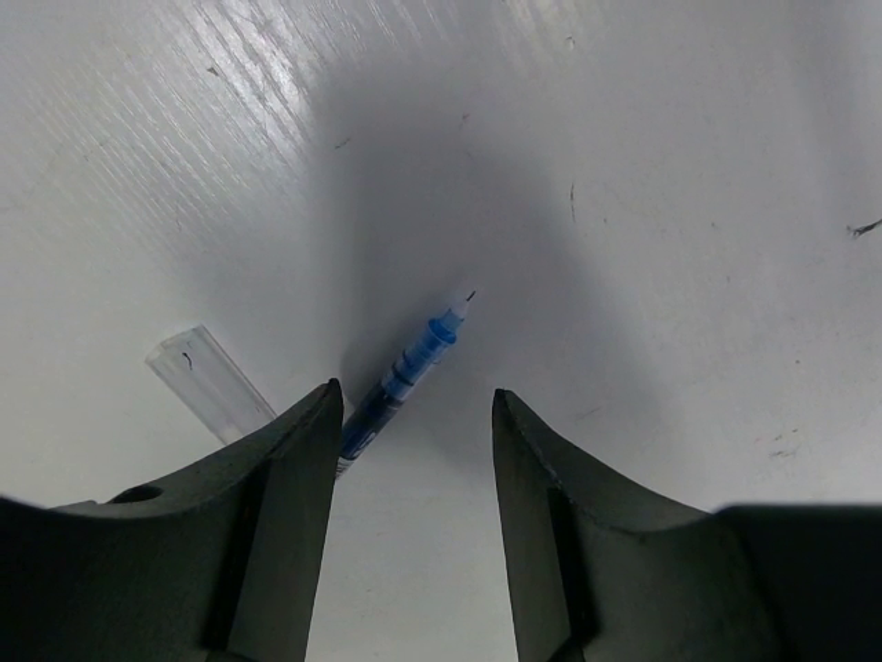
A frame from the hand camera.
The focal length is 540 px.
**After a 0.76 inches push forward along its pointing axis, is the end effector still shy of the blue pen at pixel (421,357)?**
no

